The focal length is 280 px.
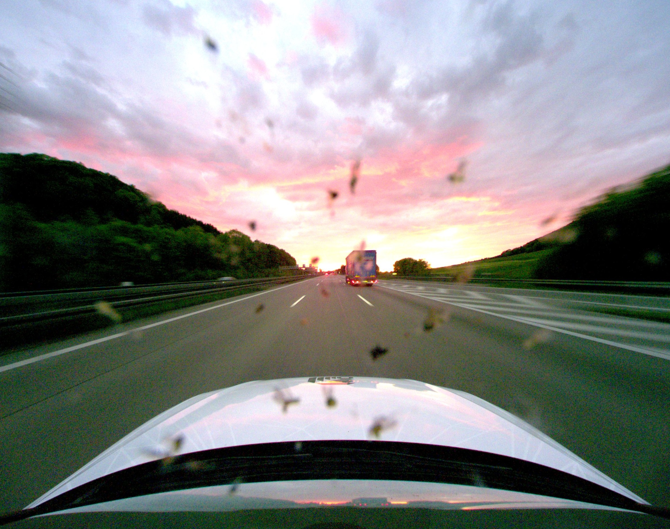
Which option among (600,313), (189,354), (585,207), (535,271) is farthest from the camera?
(535,271)

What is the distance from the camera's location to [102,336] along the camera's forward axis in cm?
690

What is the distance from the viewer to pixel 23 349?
579 centimetres

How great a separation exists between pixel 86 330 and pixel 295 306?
7.37m

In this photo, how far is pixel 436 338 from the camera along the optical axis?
245 inches

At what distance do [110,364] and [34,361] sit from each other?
1.65 meters

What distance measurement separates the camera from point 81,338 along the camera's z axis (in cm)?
676

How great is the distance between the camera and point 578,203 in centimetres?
2332

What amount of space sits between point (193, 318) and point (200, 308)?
319cm

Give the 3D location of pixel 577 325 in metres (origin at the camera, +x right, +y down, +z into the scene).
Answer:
(6.48, 1.61, 7.61)

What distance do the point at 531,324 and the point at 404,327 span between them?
3567mm

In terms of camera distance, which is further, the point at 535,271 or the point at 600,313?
the point at 535,271

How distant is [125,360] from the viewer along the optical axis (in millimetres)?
4911

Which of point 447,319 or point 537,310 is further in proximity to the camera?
point 537,310

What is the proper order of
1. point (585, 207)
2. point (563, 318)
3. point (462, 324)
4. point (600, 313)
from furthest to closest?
point (585, 207), point (600, 313), point (563, 318), point (462, 324)

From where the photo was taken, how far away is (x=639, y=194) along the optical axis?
18.8 meters

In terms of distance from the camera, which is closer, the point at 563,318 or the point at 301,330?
the point at 301,330

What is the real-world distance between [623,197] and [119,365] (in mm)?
28362

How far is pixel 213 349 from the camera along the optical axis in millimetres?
5580

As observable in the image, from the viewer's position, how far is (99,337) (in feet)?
22.8

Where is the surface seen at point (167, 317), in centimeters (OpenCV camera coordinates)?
(-617, 193, 996)

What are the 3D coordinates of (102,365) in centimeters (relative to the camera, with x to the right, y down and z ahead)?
(-397, 170, 457)

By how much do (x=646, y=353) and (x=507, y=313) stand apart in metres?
4.72
